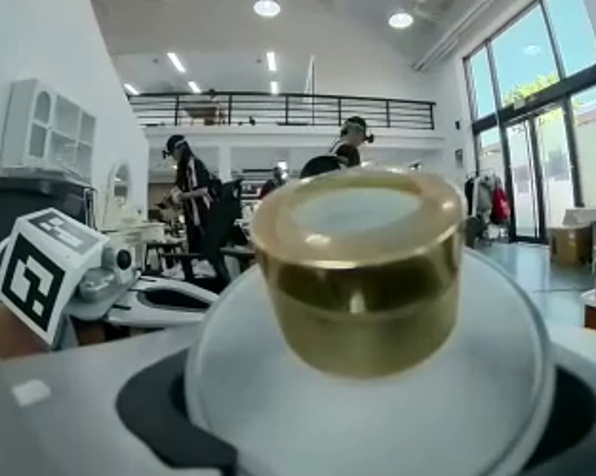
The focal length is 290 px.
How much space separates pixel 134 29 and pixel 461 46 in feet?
25.239

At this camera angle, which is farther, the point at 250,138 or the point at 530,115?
the point at 250,138

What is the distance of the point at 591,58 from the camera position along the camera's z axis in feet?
6.970

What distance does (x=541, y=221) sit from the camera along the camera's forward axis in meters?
3.842

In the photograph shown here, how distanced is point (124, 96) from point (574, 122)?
21.398 feet

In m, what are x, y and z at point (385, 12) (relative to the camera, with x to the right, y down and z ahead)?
(1.832, -5.337, 5.242)

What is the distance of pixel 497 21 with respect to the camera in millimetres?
3504

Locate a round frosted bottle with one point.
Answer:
[368,381]

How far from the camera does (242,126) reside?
603.0 centimetres

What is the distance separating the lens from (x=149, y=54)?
5841mm

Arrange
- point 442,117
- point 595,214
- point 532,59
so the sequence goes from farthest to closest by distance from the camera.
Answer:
point 442,117
point 532,59
point 595,214

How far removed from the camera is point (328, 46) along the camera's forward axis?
5.800 meters

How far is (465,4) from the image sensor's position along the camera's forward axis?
373.9 cm

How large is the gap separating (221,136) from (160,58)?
2.748m

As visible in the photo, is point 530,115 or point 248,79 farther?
point 248,79

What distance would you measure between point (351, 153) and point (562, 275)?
2782 mm

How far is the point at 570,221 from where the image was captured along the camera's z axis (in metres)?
2.796

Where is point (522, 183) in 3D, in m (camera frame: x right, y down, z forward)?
(4.090, -0.858, 4.151)
